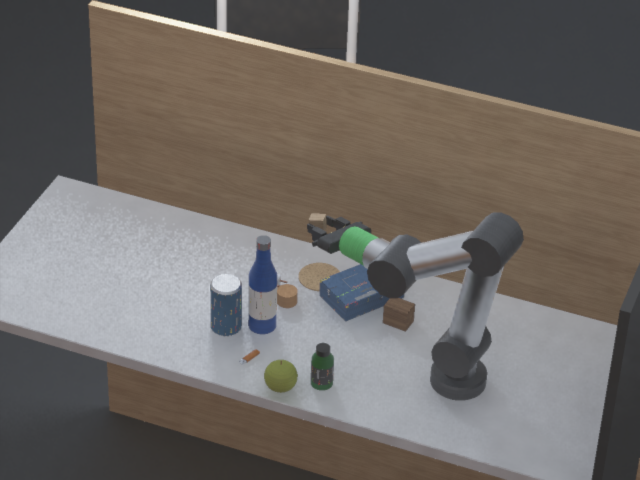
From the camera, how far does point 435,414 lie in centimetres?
387.4

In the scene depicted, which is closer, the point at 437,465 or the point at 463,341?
the point at 463,341

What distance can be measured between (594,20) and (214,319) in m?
3.232

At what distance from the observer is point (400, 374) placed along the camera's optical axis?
13.009 ft

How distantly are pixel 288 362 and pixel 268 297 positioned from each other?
16.6 centimetres

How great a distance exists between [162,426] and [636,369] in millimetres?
1773

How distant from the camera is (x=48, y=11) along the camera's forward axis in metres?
6.801

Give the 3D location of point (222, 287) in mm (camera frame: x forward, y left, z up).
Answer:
(3977, 202, -98)

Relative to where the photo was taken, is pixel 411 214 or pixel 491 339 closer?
pixel 491 339

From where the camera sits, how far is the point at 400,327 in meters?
4.070

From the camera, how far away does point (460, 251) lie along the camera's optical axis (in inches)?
144.86

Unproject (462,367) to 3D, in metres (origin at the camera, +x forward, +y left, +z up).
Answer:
(3.850, -0.286, -0.256)

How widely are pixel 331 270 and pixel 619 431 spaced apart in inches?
31.25

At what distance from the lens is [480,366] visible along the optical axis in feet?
12.925

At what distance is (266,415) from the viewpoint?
4989 mm

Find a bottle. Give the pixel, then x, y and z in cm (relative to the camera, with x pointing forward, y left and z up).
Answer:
(262, 290), at (397.6, 11.9, -10.5)

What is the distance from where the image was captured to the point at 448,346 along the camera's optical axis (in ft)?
12.598

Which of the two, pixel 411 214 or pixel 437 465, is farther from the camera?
pixel 437 465

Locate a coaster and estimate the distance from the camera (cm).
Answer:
(315, 274), 420.6 cm
